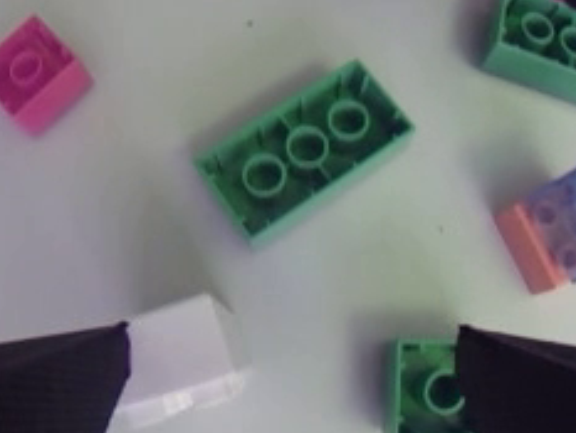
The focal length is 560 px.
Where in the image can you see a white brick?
(179,362)

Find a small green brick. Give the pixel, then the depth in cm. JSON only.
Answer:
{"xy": [426, 392], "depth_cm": 15.4}

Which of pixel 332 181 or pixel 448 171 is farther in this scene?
pixel 448 171

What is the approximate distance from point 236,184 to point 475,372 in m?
0.100

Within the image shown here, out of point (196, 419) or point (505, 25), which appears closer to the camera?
point (196, 419)

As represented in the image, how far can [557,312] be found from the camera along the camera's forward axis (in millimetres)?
181

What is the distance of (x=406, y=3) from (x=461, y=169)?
7.2 cm

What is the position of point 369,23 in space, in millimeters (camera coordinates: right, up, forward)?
(31, 75, 208)

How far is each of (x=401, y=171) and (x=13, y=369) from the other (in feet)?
0.489

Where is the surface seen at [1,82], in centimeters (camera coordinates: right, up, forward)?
(-10.4, 4.7, 18.1)

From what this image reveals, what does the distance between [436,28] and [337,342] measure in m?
0.126

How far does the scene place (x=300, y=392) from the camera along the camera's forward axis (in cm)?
17.5

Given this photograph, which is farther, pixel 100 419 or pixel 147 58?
pixel 147 58

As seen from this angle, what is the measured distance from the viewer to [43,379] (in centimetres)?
8.1

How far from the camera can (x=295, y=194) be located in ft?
0.584

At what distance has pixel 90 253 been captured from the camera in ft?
0.607

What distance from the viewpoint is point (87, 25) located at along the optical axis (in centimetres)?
20.7

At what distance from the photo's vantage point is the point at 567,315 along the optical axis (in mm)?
181

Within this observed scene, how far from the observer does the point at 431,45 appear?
206 mm
